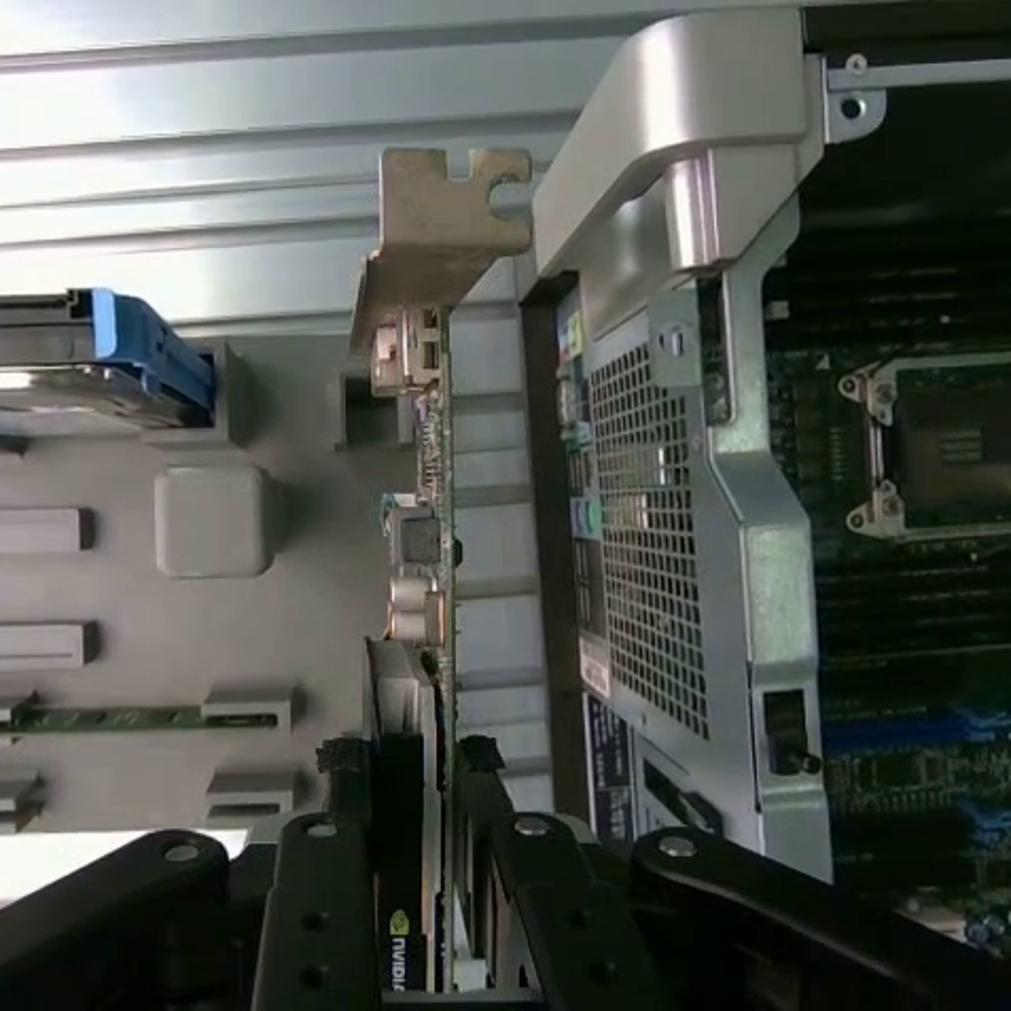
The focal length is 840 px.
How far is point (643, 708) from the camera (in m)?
0.273
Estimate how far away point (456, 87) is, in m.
0.356
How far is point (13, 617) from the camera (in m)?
0.350
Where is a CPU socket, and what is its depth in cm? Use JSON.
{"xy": [961, 439], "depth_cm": 34.2}
